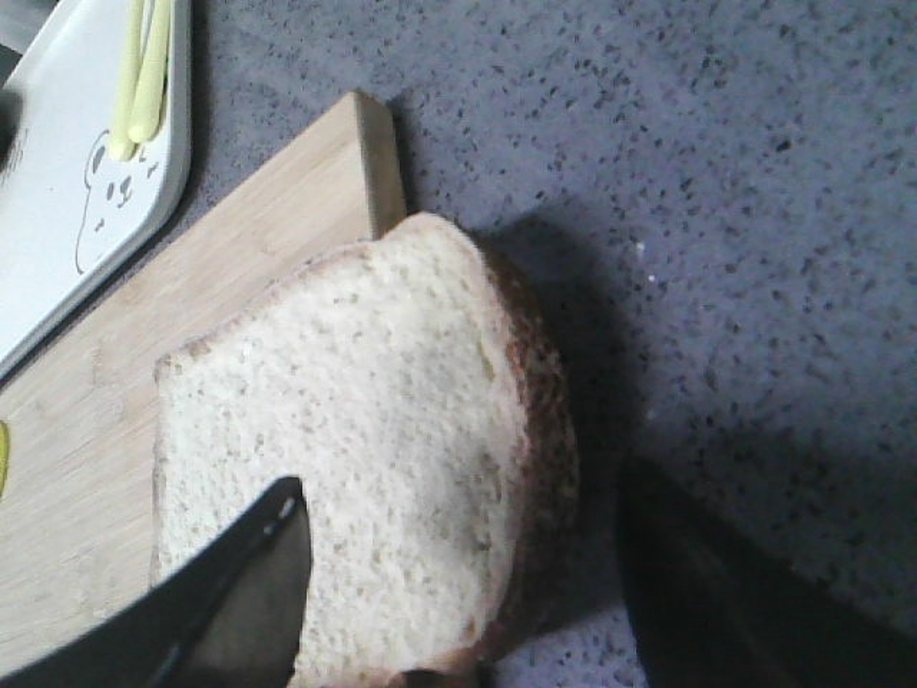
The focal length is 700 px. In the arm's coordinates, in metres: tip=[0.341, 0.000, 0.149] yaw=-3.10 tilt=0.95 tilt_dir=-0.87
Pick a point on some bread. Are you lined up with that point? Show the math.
Bread: at (390, 376)
Spot straight below the gripper: (523, 524)
Error right in the image ≈ -0.034 m
Error up in the image ≈ 0.033 m
Image right, in the arm's axes = (cos(yaw), sin(yaw)) = (cos(-3.10), sin(-3.10)) = (-0.999, -0.042)
Image up, in the arm's axes = (-sin(yaw), cos(yaw)) = (0.042, -0.999)
Move = error right × image right + error up × image up = -0.034 × (-0.999, -0.042) + 0.033 × (0.042, -0.999) = (0.035, -0.032) m
Goal = tip + move = (0.341, 0.000) + (0.035, -0.032) = (0.376, -0.032) m
Distance to move = √(0.035² + (-0.032)²) = 0.047 m
Lined up (within 0.02 m)? 0.047 ≥ 0.02, so no
